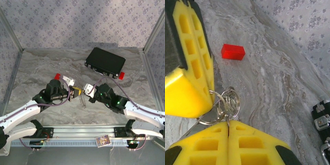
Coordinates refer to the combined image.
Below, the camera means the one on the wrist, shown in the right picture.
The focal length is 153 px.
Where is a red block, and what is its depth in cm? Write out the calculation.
Pixel: (233, 52)
Edges: (221, 51), (245, 53)
Apparent size = sqrt((245 - 221)^2 + (53 - 51)^2) = 24 px
True size: about 6.7 cm
Distance = focal length * true size / apparent size = 153 * 6.7 / 24 = 42.7 cm
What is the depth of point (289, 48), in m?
0.578
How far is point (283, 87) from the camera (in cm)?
42.9
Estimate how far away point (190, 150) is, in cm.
6.2
